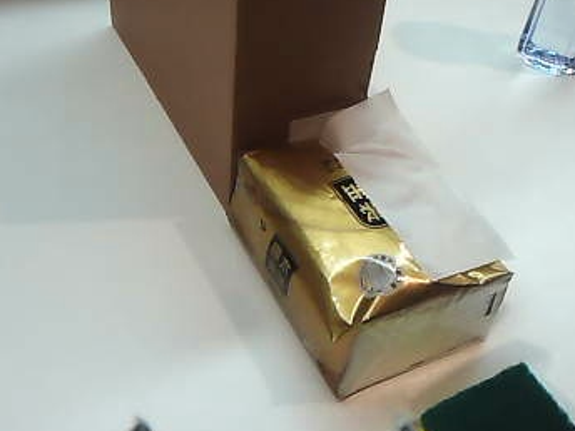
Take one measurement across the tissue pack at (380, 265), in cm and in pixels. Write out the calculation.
True span: about 13.6 cm
Endpoints: (309, 144), (435, 357)
Span in pixels = sqrt((435 - 309)^2 + (357 - 144)^2) = 247 px
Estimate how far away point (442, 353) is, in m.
0.410
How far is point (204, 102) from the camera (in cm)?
45.3
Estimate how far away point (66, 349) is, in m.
0.378
